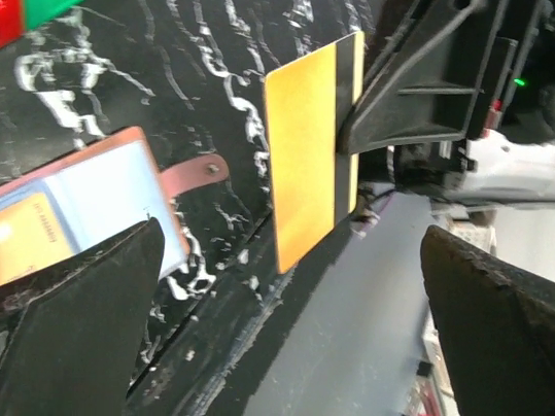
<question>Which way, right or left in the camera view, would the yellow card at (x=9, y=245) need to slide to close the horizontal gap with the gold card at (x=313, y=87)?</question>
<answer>right</answer>
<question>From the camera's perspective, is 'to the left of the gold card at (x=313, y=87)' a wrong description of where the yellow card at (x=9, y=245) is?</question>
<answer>no</answer>
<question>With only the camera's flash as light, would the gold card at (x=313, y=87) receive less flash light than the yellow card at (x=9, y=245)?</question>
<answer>no</answer>
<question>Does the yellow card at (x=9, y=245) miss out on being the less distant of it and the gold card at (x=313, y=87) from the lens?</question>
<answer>yes</answer>
